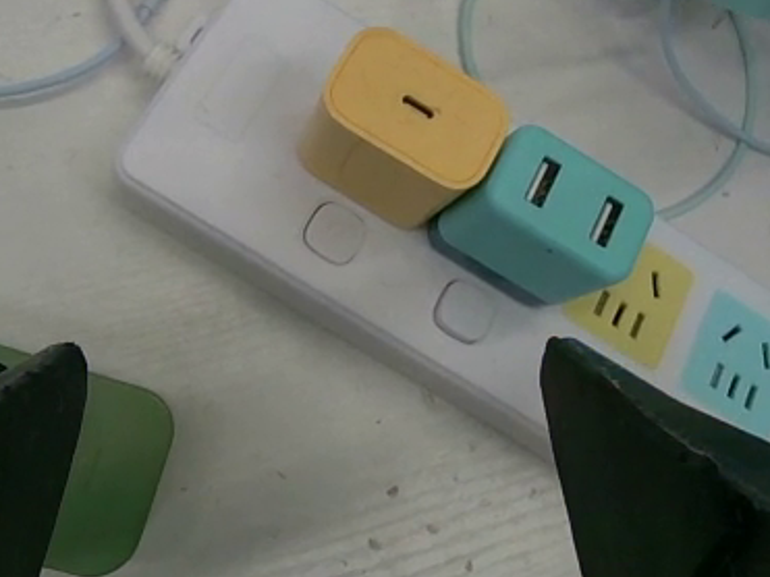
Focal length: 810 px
**Question:** Looking from the camera, where would a wedge on the yellow plug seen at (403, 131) stop it from drifting sideways into the white power strip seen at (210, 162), right or left?
**Answer:** left

**Question:** Horizontally in the camera view, the space between the yellow plug and the white power strip lies on which side of the white power strip, left or right?
**Answer:** right

